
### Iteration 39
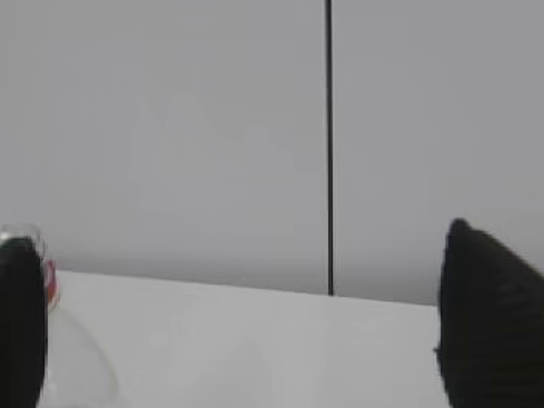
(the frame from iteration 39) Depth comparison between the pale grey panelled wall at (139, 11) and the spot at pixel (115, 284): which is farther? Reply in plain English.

Ranking the pale grey panelled wall at (139, 11) and the spot at pixel (115, 284) by depth, the farther comes out as the spot at pixel (115, 284).

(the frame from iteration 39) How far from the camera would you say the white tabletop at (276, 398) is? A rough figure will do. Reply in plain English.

The camera is separated from the white tabletop at (276, 398) by 46 cm.


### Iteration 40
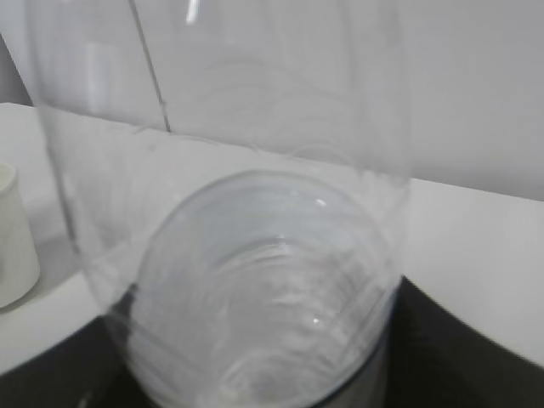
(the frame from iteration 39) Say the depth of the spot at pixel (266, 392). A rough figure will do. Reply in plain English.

In camera coordinates, the spot at pixel (266, 392) has a depth of 46 cm.


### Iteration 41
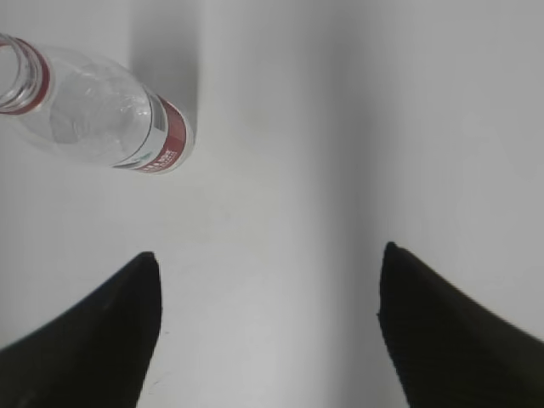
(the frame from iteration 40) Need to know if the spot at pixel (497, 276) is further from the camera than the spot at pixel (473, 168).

no

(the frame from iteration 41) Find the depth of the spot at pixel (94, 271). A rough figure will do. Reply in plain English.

In camera coordinates, the spot at pixel (94, 271) has a depth of 39 cm.

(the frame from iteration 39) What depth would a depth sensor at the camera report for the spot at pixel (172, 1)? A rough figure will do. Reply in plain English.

From where the picture was taken, the spot at pixel (172, 1) is about 46 cm away.

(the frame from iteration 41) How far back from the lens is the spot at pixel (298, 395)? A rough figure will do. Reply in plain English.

The estimated depth of the spot at pixel (298, 395) from the camera is 38 cm.

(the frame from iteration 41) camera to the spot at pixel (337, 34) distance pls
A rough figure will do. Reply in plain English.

Along the camera's viewing axis, the spot at pixel (337, 34) is 38 cm out.

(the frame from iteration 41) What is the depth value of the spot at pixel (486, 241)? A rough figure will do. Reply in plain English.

The depth of the spot at pixel (486, 241) is 37 cm.

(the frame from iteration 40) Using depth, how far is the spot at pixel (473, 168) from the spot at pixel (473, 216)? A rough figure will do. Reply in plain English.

The direct distance between the spot at pixel (473, 168) and the spot at pixel (473, 216) works out to 4 cm.

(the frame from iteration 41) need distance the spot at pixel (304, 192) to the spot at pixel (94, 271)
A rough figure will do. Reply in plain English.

In the real scene, the spot at pixel (304, 192) and the spot at pixel (94, 271) are separated by 21 cm, point to point.

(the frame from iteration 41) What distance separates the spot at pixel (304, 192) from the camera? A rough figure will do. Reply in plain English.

The camera's distance to the spot at pixel (304, 192) comes out to 38 cm.

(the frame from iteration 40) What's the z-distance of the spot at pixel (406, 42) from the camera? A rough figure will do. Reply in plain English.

Measured from the camera, the spot at pixel (406, 42) is 31 cm away.

